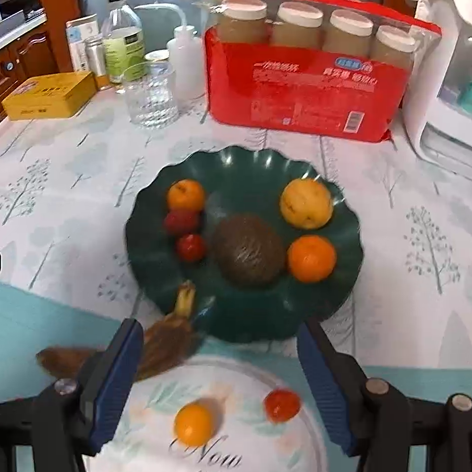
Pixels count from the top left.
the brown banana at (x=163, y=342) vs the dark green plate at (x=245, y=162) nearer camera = brown banana
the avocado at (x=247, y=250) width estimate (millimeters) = 57
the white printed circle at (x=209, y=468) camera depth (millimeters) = 202
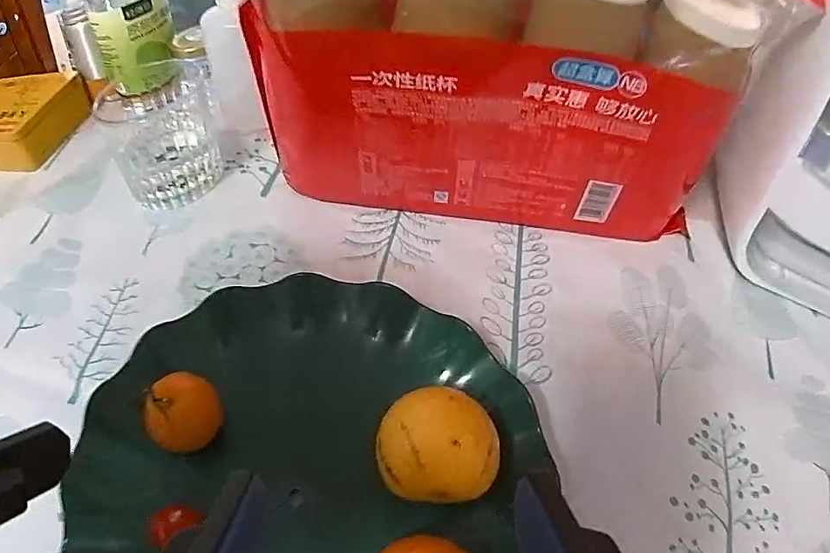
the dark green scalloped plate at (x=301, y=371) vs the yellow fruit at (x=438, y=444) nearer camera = yellow fruit
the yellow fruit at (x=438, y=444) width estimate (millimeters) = 54
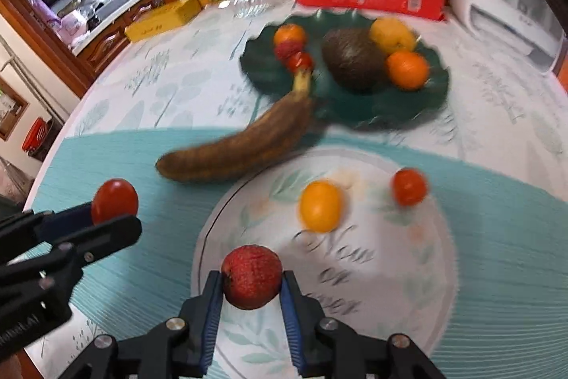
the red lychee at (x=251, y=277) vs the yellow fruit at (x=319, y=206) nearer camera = red lychee
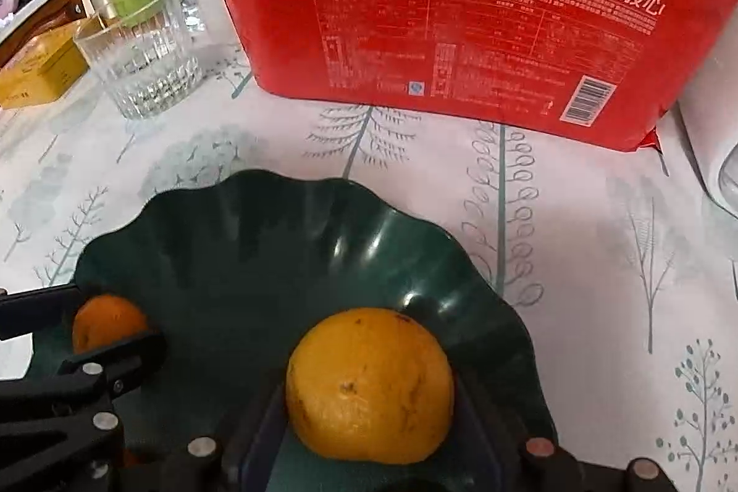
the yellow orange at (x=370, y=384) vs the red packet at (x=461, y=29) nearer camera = yellow orange
